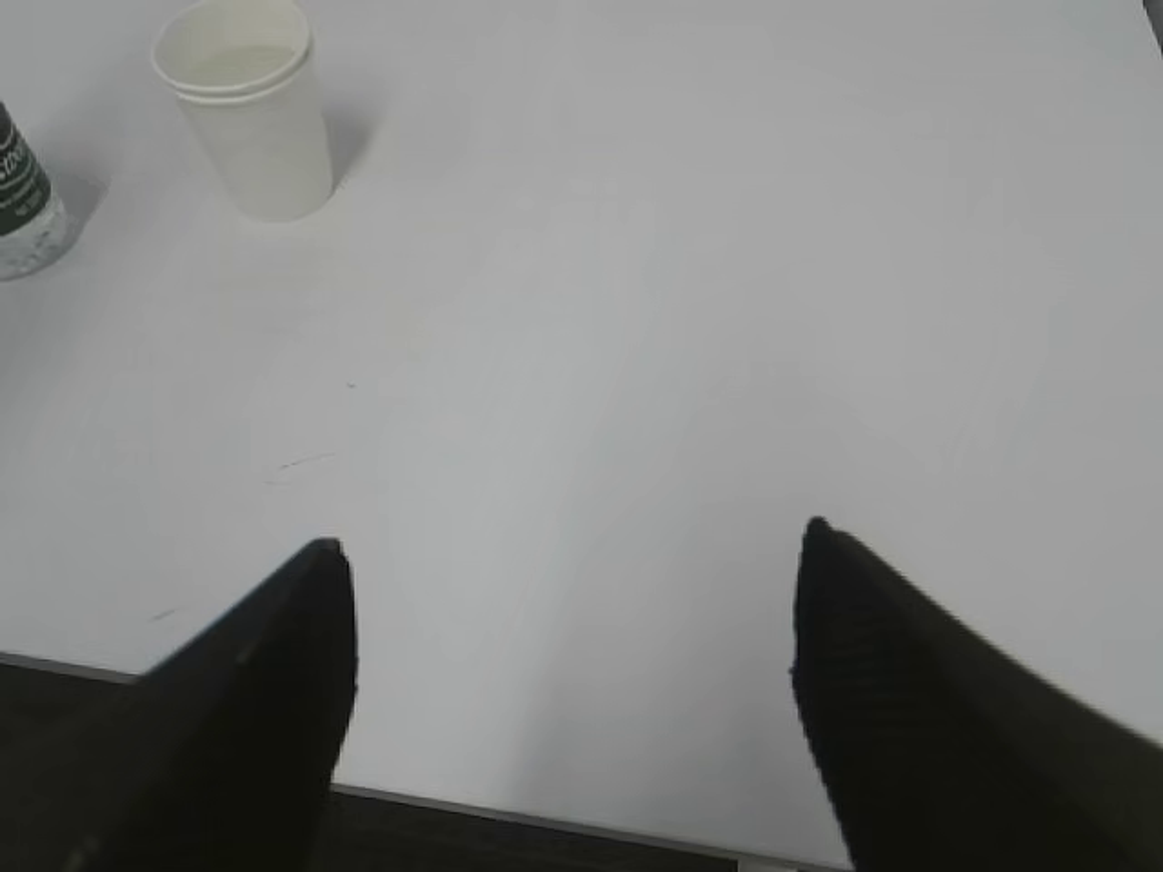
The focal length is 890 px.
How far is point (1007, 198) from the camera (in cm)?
47.8
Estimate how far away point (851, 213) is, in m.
0.470
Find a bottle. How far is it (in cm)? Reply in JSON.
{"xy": [33, 218], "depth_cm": 42.4}
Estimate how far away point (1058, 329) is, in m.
0.427
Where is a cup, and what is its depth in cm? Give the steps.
Location: (231, 59)
Opposite edges: (187, 119), (318, 99)
Size in pixels = sqrt((318 - 187)^2 + (119 - 99)^2) = 133 px
Real size ≈ 5.7 cm
Distance = focal length * real size / size in pixels = 890 * 5.7 / 133 = 38.1 cm
